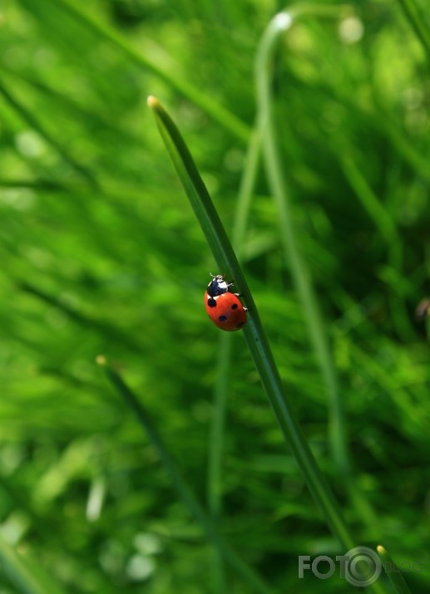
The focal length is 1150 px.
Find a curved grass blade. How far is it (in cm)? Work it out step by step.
Position in the image: (254, 320)
Edge pixels: (151, 97), (344, 546)
Size in the image = sqrt((344 - 151)^2 + (546 - 97)^2) = 489 px
Real size: about 5.9 cm
Depth = focal length * real size / size in the image = 1150 * 5.9 / 489 = 13.9 cm
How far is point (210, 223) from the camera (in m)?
0.134
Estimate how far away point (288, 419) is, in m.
0.144
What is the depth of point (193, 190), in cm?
13.4
